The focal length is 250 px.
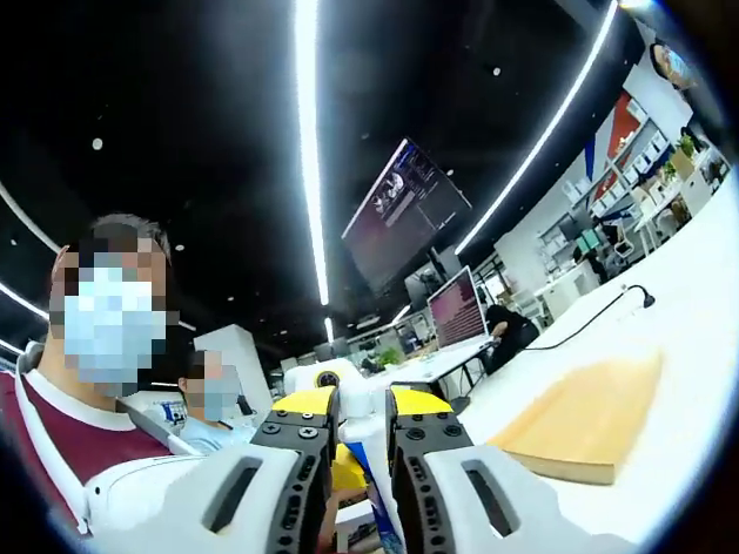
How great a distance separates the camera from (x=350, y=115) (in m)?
2.053

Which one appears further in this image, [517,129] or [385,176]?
[517,129]

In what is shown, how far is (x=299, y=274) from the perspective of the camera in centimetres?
388.8

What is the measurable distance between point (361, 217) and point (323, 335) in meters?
5.021

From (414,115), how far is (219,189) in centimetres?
218.8

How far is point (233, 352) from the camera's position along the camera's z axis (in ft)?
13.299

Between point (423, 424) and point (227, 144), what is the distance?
2.418 m

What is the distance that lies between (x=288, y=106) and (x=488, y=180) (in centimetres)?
328.3

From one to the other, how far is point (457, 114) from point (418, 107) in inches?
21.99

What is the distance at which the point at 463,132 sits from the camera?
8.549 ft

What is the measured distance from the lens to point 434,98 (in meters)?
2.084

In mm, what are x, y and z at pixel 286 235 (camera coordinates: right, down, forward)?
(-1070, -538, 3035)

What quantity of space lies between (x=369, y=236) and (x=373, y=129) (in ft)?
5.994

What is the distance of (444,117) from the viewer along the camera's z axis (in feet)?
7.722

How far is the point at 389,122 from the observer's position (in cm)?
225.3

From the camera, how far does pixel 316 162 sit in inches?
75.89

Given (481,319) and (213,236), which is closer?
(481,319)

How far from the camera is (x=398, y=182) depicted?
88.2 cm

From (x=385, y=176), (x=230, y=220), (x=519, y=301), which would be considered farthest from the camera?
(x=519, y=301)

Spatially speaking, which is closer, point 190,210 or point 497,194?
point 190,210

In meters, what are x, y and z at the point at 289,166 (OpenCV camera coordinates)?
(-0.791, -1.110, 2.210)

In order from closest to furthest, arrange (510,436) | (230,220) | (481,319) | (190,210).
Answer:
(510,436) → (481,319) → (190,210) → (230,220)

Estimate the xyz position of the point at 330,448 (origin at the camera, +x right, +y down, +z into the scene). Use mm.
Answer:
(-13, 60, 70)
